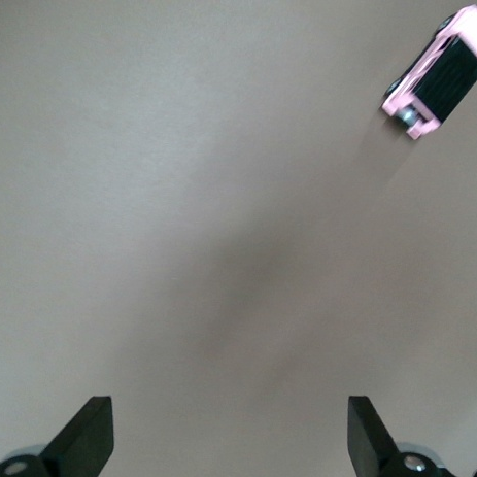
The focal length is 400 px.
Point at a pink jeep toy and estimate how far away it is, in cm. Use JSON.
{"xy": [433, 87], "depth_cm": 34.9}
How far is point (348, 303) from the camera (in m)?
0.41
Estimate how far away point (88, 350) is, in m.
0.38
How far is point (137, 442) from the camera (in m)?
0.40
